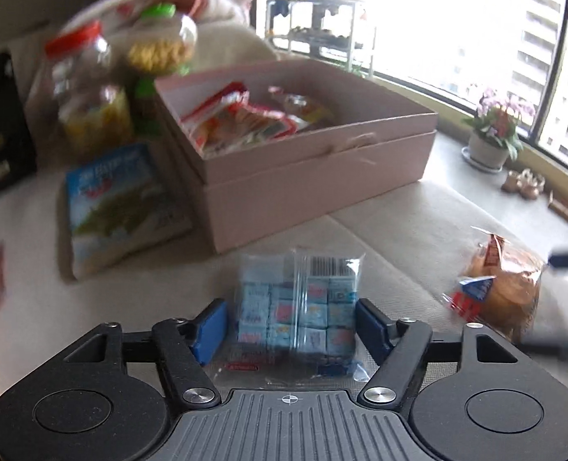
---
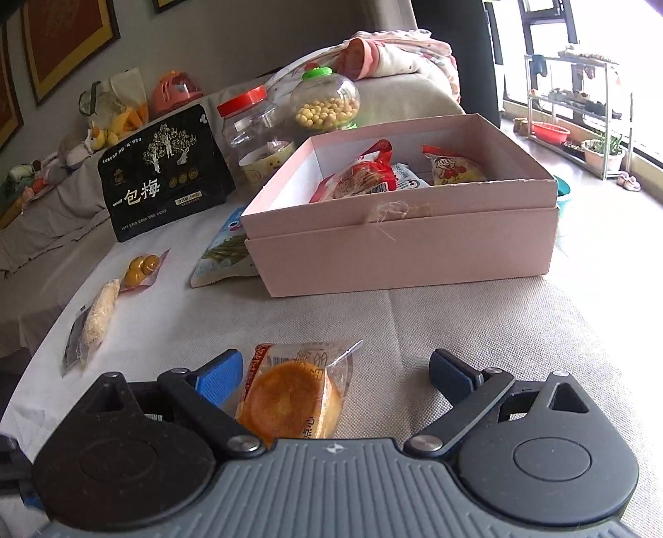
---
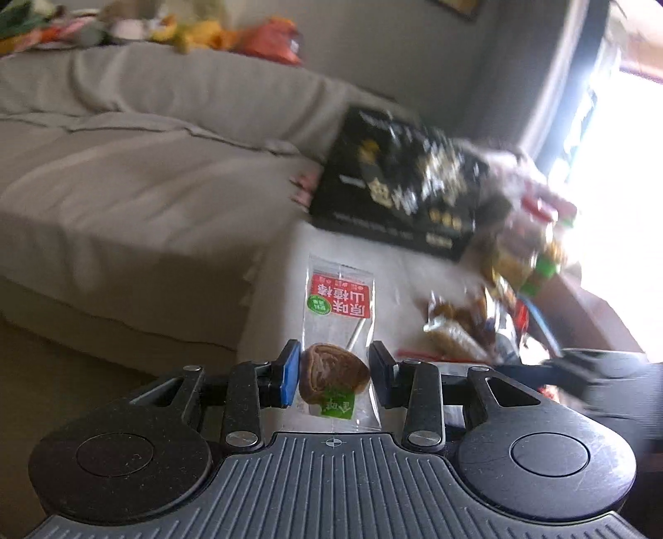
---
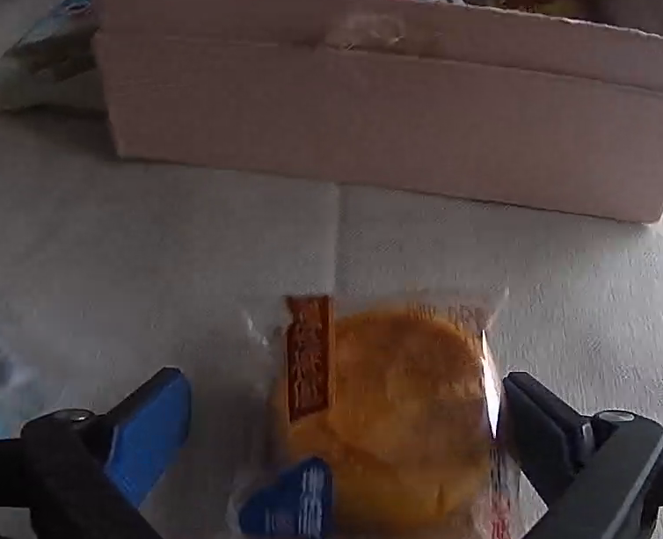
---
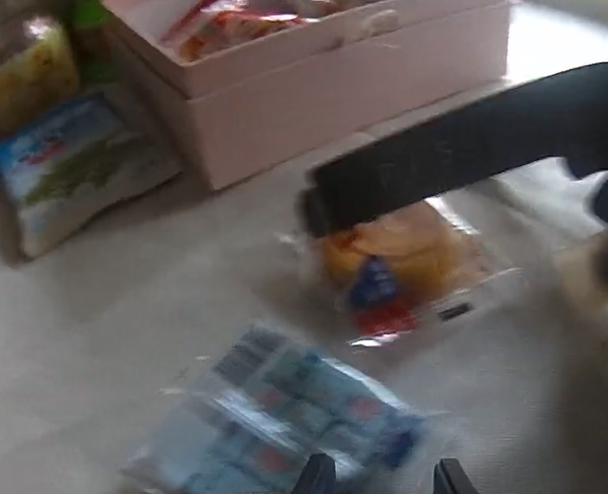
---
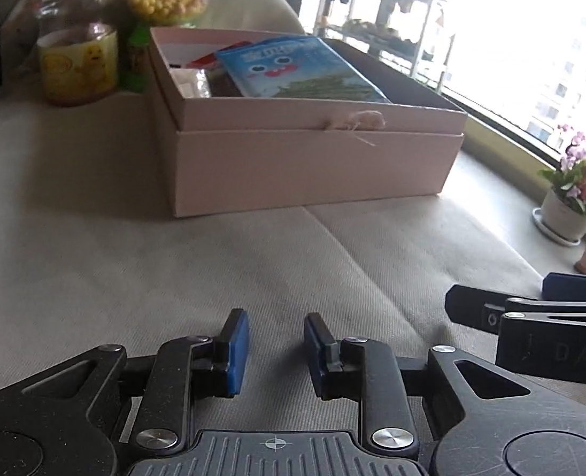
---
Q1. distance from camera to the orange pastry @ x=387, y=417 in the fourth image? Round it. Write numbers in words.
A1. Twelve centimetres

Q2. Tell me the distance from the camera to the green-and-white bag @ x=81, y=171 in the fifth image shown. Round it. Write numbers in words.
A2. Thirty-two centimetres

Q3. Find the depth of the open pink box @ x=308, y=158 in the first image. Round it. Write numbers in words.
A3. Eighteen centimetres

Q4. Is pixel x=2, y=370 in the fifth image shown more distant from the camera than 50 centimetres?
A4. No

